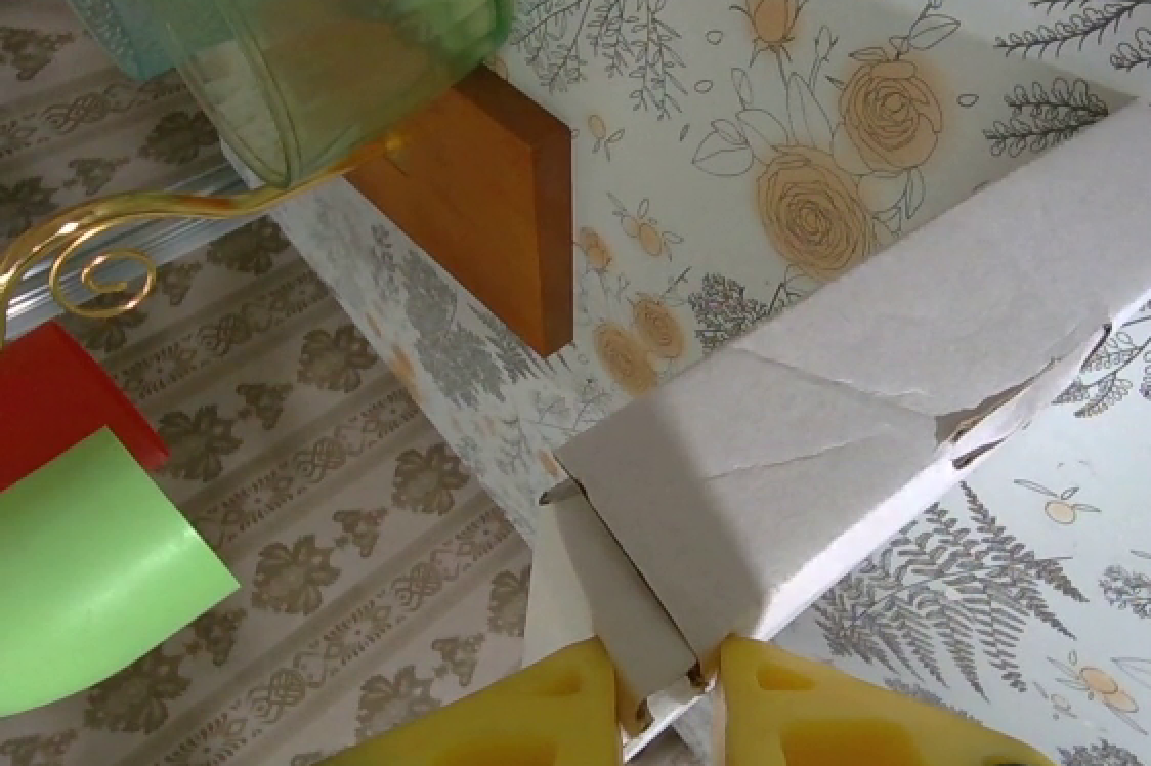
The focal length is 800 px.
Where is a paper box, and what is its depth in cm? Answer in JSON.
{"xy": [740, 486], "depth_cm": 10.2}
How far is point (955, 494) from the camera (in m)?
0.241
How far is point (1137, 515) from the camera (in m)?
0.196
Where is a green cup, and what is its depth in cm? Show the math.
Location: (107, 572)
Endpoints: (12, 488), (128, 662)
Apparent size = √((128 − 12)² + (662 − 488)²) = 209 px
Actual size ≈ 7.5 cm
Depth = focal length × actual size ÷ apparent size = 800 × 7.5 ÷ 209 = 28.7 cm
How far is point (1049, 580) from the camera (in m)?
0.233
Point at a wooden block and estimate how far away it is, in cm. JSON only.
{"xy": [476, 185], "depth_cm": 31.7}
